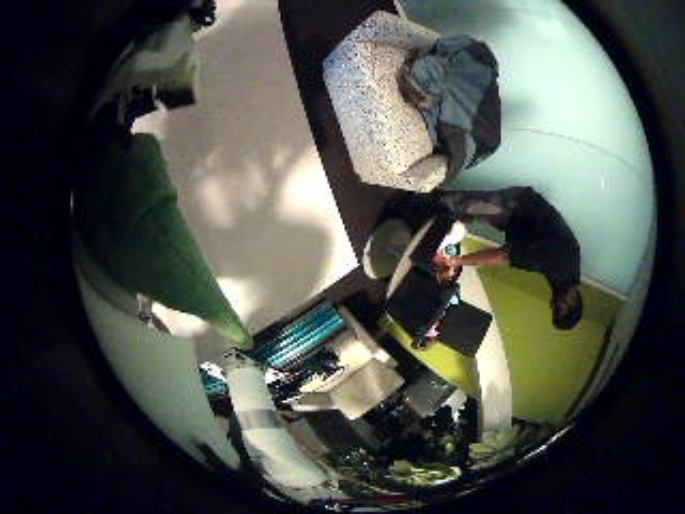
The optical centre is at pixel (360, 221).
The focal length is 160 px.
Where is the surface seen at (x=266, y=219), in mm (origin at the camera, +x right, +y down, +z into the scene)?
(-120, 2, 183)

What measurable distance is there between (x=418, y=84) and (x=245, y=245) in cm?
84.3

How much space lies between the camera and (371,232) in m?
1.357

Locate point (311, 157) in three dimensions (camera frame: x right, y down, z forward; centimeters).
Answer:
(-6.7, -7.9, 19.7)

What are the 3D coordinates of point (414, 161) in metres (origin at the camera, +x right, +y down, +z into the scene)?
(0.269, -0.295, 0.797)

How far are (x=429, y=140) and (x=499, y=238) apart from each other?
5.042 feet

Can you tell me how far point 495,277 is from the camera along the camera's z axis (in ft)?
4.861

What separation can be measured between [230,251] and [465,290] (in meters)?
1.840

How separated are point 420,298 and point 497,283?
1454mm

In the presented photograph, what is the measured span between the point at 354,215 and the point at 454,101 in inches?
39.35

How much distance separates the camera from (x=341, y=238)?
0.259m

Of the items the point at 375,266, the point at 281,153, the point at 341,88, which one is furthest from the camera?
the point at 375,266

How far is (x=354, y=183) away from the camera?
113.4 centimetres

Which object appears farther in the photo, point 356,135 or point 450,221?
point 450,221

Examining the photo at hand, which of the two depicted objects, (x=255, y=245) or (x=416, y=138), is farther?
(x=416, y=138)

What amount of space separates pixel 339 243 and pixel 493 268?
2.131 m

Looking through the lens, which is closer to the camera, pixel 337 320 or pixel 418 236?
pixel 337 320

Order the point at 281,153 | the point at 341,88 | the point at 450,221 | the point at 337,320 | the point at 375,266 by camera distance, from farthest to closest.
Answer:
the point at 375,266
the point at 450,221
the point at 341,88
the point at 337,320
the point at 281,153

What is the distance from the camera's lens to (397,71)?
1.906 feet

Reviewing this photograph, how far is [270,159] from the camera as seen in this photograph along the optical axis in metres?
0.168

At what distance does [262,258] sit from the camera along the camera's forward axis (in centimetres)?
18.9

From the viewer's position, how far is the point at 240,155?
146mm

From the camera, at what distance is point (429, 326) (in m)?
0.634
